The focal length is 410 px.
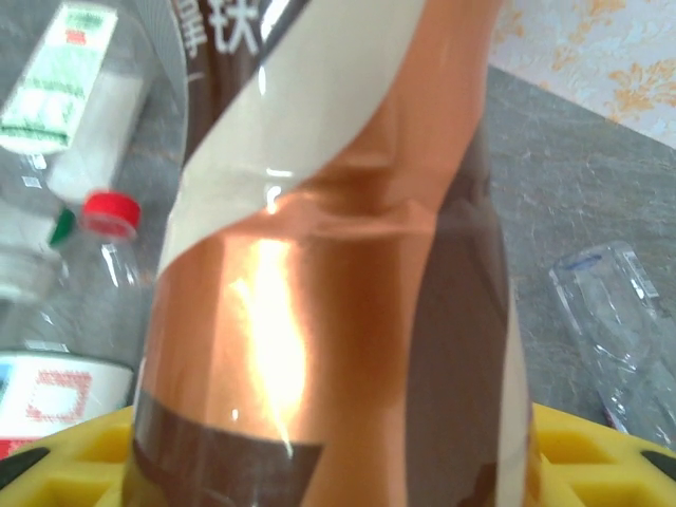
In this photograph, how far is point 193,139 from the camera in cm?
6.3

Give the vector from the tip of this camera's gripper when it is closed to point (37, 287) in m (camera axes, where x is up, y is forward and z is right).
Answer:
(0.014, 0.139, -0.173)

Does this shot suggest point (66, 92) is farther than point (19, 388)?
Yes

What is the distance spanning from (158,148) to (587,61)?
14.60 inches

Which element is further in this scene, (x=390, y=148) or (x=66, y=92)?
(x=66, y=92)

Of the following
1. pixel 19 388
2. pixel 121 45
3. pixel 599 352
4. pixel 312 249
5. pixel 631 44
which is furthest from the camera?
pixel 121 45

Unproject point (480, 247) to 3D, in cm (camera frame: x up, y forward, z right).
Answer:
(0.0, 6.3, 2.1)

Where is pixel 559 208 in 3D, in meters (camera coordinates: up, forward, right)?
(0.034, 0.333, 0.176)

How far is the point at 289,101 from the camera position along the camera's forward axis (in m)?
0.058

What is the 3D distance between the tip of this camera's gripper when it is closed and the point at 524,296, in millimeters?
242

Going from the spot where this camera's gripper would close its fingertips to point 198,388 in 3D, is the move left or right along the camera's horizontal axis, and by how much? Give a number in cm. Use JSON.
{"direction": "left", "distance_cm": 1.9}

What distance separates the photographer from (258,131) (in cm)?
5.8

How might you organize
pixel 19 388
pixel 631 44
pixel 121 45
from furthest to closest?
pixel 121 45 → pixel 631 44 → pixel 19 388

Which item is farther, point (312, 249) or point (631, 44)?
point (631, 44)

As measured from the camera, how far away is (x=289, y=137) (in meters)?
0.057

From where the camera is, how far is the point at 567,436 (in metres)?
0.067

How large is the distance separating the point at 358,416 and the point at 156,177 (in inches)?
11.97

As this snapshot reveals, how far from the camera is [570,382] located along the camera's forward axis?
0.273m

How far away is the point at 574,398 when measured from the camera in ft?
0.881

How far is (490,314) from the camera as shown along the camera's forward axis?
0.061 metres

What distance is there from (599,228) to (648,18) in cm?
16.5

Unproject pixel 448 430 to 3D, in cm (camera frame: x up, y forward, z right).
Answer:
(-2.3, 5.3, 1.4)

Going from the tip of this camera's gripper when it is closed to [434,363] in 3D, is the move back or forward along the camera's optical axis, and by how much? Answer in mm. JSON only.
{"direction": "back", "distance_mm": 39}

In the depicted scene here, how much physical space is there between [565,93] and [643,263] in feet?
0.576

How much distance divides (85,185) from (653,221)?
0.444 meters

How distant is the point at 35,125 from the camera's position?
0.796 feet

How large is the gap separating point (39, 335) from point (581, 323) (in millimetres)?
306
